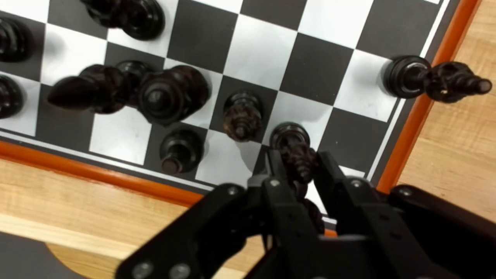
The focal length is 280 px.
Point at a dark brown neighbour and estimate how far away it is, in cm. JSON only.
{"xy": [243, 116], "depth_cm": 14.7}
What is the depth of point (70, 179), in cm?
23.0
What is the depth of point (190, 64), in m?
0.192
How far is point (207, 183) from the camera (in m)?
0.214
